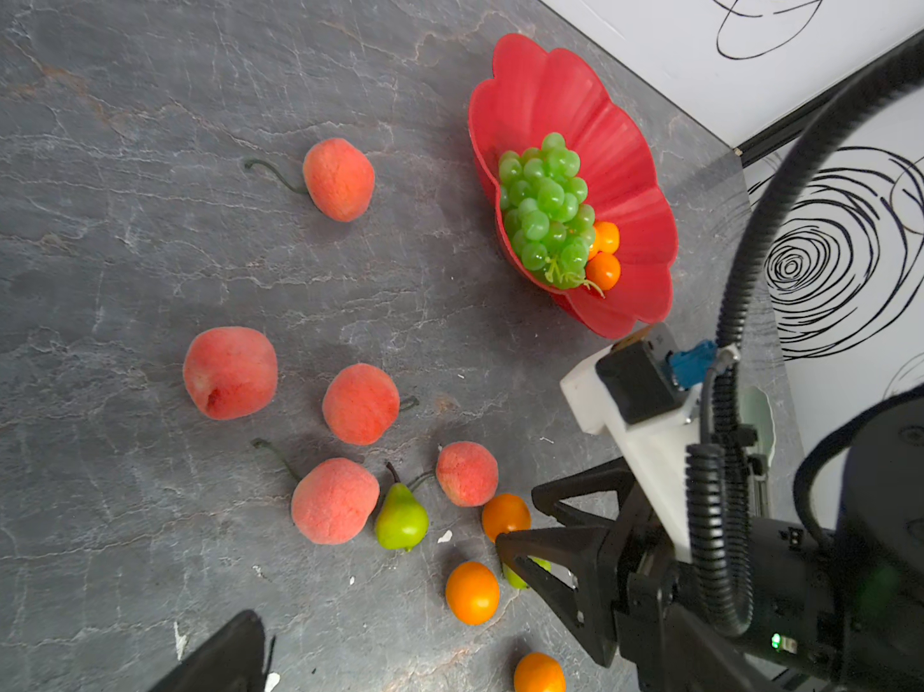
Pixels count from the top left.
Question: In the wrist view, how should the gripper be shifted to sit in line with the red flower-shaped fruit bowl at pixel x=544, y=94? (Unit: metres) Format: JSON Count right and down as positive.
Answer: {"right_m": 0.077, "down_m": -0.134}

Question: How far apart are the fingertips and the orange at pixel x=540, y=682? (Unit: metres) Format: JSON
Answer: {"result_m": 0.220}

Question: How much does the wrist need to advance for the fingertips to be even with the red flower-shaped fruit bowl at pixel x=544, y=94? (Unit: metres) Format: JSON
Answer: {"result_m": 0.398}

